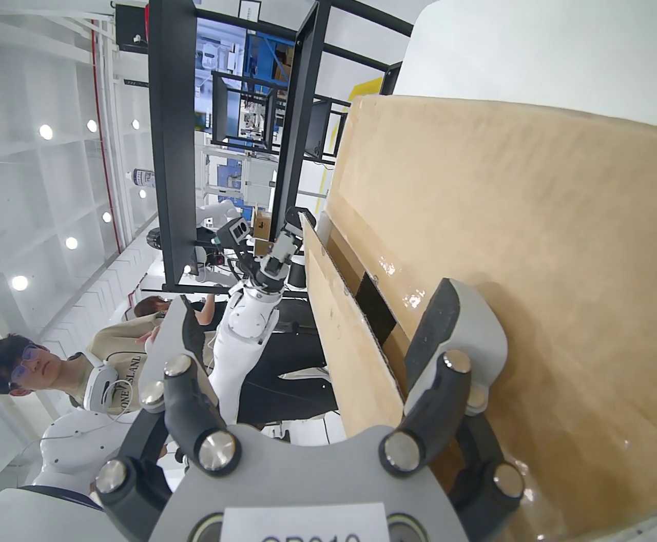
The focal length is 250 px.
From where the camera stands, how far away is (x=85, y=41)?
323.1 cm

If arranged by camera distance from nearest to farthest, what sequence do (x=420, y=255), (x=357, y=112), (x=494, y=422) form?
(x=494, y=422) → (x=420, y=255) → (x=357, y=112)

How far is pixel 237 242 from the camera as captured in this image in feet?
1.452

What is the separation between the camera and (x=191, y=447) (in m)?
0.058

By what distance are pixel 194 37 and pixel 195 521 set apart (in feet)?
3.111

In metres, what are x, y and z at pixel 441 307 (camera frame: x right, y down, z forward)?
(0.044, 0.015, 0.091)

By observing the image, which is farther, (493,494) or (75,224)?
(75,224)

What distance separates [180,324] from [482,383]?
0.356 feet

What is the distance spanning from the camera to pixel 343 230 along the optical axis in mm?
233

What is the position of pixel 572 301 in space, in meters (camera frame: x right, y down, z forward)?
(0.074, 0.010, 0.068)

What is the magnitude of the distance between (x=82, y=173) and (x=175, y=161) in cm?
471.9

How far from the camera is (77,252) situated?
12.105ft

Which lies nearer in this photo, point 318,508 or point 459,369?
point 318,508

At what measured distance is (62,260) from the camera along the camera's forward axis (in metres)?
3.436

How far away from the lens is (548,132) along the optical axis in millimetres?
75

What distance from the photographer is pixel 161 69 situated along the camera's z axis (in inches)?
18.87

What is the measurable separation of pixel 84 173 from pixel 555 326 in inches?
216.16

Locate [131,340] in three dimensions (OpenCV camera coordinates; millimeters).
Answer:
(-608, 239, 782)

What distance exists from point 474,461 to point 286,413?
0.864 meters

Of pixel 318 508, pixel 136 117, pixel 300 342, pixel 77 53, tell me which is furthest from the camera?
pixel 136 117

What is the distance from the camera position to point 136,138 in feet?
14.165

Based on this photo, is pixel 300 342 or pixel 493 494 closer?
pixel 493 494

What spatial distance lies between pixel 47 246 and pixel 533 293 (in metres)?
4.893
